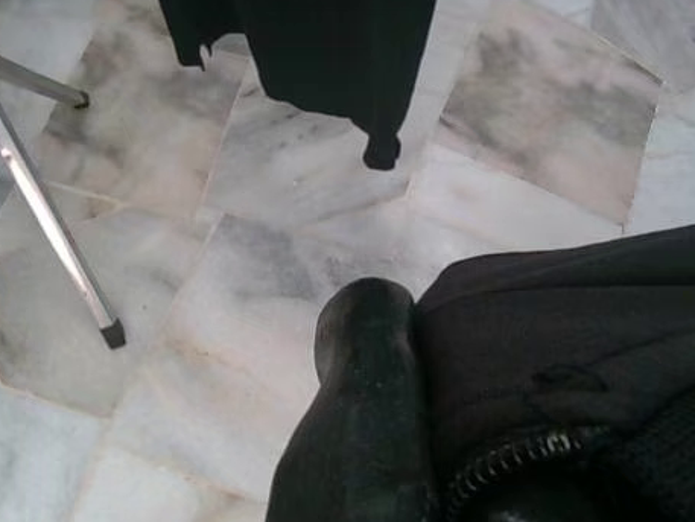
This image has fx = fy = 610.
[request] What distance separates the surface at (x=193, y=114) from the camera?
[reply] The camera is 96.0 cm from the surface at (x=193, y=114).
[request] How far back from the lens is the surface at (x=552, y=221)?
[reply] About 83.1 cm from the camera.
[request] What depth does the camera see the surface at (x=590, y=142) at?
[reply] Depth: 89.0 cm.
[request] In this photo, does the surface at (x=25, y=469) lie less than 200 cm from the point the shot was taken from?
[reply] yep
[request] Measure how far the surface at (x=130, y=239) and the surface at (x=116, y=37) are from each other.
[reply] Around 40.5 cm.
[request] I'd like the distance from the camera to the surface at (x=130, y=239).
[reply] Its depth is about 86.0 cm.
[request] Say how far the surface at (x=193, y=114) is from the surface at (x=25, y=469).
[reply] Roughly 54.6 cm.
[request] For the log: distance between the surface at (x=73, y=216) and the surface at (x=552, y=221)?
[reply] Approximately 67.0 cm.
